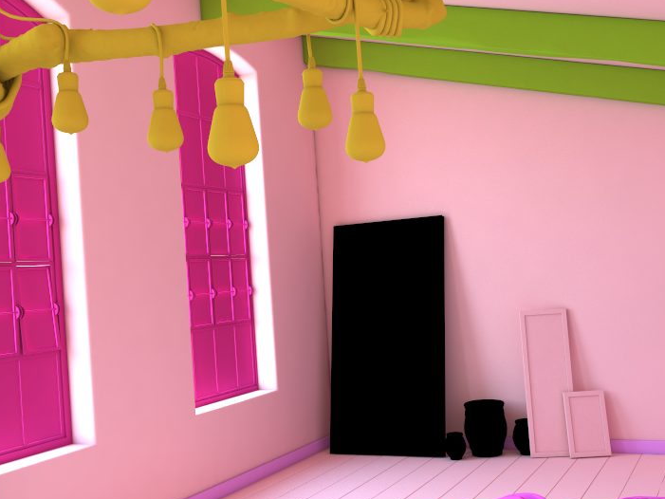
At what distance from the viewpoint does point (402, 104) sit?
815cm

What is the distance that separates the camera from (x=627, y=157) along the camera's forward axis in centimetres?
721

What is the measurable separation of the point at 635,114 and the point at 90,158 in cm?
451

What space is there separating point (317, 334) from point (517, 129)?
2.75 meters

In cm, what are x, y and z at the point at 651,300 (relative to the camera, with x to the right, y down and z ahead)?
(273, 43, 712)

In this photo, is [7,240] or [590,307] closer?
[7,240]

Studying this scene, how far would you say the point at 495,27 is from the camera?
5.83 meters

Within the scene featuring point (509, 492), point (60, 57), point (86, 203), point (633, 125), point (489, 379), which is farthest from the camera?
point (489, 379)

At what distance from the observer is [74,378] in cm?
559

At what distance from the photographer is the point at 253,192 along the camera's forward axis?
25.2 feet

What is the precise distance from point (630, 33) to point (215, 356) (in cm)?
409

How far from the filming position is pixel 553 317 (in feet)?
24.3

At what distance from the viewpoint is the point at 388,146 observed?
8218 mm

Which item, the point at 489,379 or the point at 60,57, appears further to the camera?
the point at 489,379

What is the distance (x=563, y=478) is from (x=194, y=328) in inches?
125

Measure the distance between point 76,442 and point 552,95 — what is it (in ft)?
16.1

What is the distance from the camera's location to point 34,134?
5534 mm

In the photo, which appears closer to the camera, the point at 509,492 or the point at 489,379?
the point at 509,492

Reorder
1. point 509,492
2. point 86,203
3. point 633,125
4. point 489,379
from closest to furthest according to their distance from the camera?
1. point 86,203
2. point 509,492
3. point 633,125
4. point 489,379

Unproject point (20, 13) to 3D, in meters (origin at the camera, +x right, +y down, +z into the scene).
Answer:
(-2.01, -1.52, 5.50)

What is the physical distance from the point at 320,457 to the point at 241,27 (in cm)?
605

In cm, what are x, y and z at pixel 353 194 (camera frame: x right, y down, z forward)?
(21, -55, 839)

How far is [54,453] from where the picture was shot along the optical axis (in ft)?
17.3
